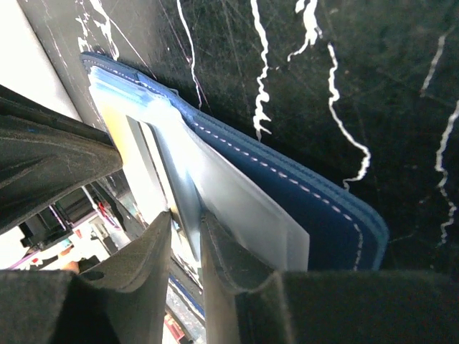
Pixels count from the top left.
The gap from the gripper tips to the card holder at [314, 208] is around 8.1 centimeters.
